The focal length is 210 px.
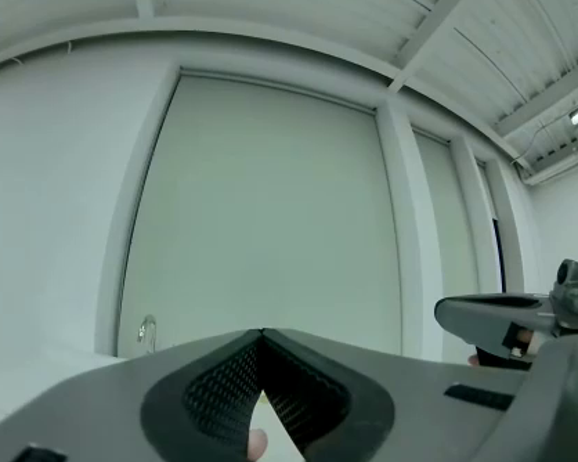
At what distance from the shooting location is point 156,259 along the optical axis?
0.82 m

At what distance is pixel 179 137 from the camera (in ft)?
3.26

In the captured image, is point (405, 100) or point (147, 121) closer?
point (147, 121)

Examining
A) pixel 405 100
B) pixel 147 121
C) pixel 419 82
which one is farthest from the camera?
pixel 405 100

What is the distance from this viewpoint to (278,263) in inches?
39.57

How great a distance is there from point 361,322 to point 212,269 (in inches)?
32.84

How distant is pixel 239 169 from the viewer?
1058 millimetres

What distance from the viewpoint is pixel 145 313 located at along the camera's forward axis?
752mm

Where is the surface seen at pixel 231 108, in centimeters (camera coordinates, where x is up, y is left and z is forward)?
(75.7, 34.1, 113.8)

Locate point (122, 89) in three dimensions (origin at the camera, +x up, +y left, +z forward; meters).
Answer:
(0.783, 0.892, 0.791)

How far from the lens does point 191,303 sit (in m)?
0.83

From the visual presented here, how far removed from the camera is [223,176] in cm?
102.0

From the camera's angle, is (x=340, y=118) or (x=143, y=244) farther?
(x=340, y=118)

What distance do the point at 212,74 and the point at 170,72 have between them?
0.28m

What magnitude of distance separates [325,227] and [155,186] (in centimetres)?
91.3

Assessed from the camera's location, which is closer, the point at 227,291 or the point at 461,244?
the point at 227,291

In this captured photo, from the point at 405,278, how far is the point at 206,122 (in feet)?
4.91

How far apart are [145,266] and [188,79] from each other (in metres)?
1.22

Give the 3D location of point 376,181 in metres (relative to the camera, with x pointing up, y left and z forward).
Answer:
(0.328, -0.597, 1.355)

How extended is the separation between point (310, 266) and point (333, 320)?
307 mm

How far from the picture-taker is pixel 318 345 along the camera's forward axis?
0.09 meters

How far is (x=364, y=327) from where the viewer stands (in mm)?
1077

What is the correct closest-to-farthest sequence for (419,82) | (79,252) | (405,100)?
(79,252) < (419,82) < (405,100)
